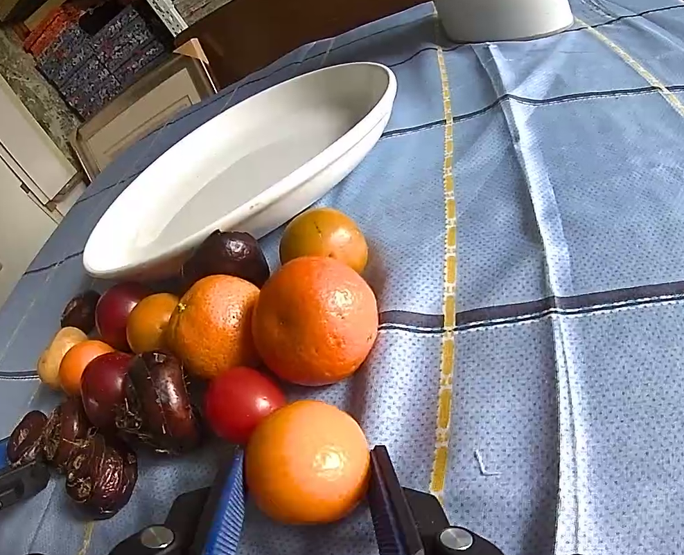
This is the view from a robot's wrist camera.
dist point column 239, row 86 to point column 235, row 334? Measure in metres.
0.570 meters.
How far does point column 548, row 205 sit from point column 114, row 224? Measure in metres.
0.318 meters.
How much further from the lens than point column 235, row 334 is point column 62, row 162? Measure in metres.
1.197 meters.
